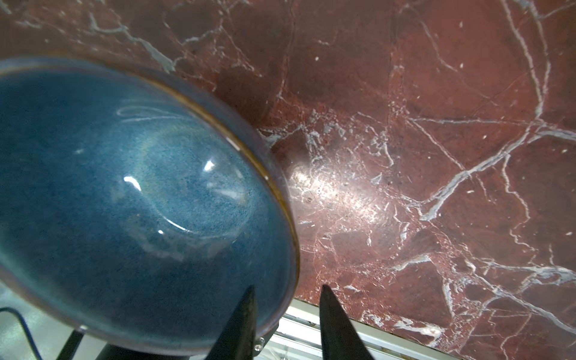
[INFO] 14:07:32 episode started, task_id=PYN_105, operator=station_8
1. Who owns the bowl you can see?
I can't tell from a photo
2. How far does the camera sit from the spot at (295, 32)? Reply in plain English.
Its depth is about 4.1 in.
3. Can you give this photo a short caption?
Blue bowl above a reddish marbled surface
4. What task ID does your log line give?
PYN_105
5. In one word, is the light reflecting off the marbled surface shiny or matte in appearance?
Shiny
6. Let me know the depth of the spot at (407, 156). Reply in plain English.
The spot at (407, 156) sits about 5.1 in away.
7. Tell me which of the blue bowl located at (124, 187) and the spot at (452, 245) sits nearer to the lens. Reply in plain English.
The blue bowl located at (124, 187) is closer.
